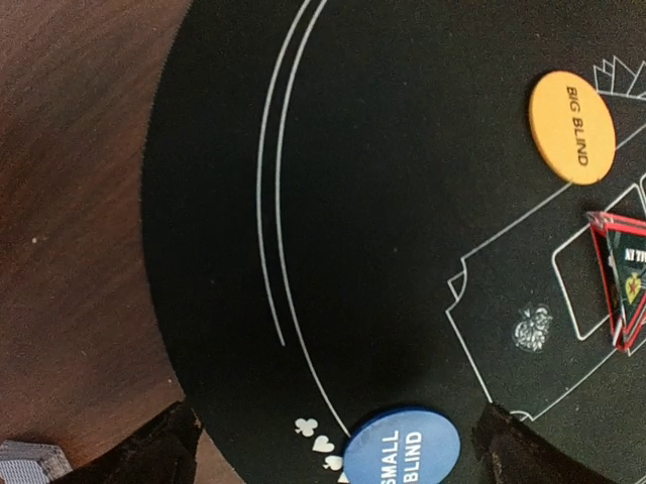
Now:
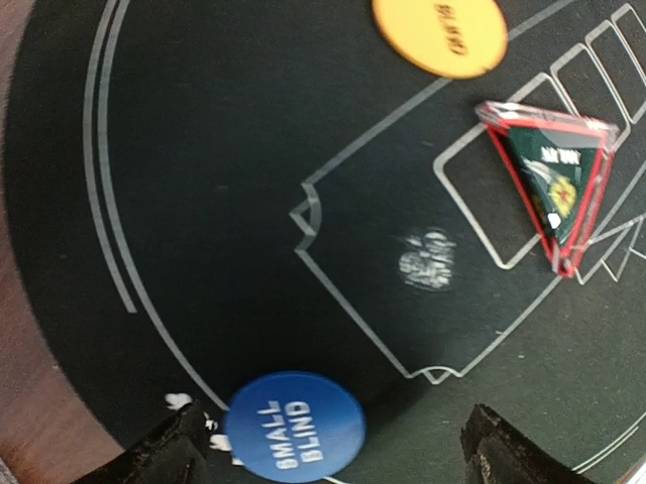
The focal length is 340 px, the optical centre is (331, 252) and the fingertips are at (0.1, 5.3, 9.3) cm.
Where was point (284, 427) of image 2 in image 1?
[396, 453]
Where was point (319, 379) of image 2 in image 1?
[436, 415]
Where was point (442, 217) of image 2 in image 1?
[548, 296]
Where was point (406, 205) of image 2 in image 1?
[526, 284]
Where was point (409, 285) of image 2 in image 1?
[516, 347]
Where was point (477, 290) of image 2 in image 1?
[559, 355]
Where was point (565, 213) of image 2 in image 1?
[631, 300]
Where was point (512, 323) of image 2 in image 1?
[577, 382]
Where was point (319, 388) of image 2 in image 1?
[434, 423]
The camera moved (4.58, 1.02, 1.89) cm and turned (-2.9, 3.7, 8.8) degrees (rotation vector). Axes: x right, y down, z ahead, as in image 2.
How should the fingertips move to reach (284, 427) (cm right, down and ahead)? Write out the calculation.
In image 1: (396, 453)
Lens distortion: too large to triangulate
Depth ≈ 10.5 cm
Right of the camera ≈ -1.6 cm
Down from the camera ≈ 6.0 cm
Offset = (right, down, depth) − fingertips = (-1.6, 6.0, 10.5) − (0.1, 5.3, 9.3) = (-1.7, 0.7, 1.2) cm
Would closing now pinch that exact spot? maybe
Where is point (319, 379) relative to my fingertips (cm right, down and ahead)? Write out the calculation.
In image 1: (436, 415)
Lens distortion: too large to triangulate
Depth ≈ 10.4 cm
Right of the camera ≈ -0.4 cm
Down from the camera ≈ 4.1 cm
Offset = (right, down, depth) − fingertips = (-0.4, 4.1, 10.4) − (0.1, 5.3, 9.3) = (-0.5, -1.2, 1.1) cm
Would closing now pinch that exact spot? maybe
